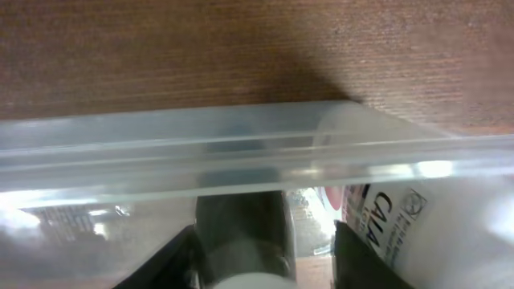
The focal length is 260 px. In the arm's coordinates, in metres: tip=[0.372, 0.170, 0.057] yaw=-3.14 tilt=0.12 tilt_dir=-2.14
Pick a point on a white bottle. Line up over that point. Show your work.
White bottle: at (434, 223)
Where the gripper would land: (248, 166)
Gap right in the picture ≈ 0.042 m
Gap up in the picture ≈ 0.025 m (measured parallel to the ground, though from here the point appears below the landing spot)
Picture right, in the arm's axes = (cos(yaw), sin(yaw)) = (cos(-3.14), sin(-3.14)) = (-1.000, -0.002)
Picture up, in the arm's axes = (-sin(yaw), cos(yaw)) = (0.002, -1.000)
Move = gap right × picture right + gap up × picture up = 0.042 × (-1.000, -0.002) + 0.025 × (0.002, -1.000) = (-0.042, -0.025) m
Target = tip + move = (0.372, 0.170) + (-0.042, -0.025) = (0.330, 0.145) m
Length of the move = √((-0.042)² + (-0.025)²) = 0.049 m
Already lined up (within 0.02 m)? 0.049 ≥ 0.02, so no
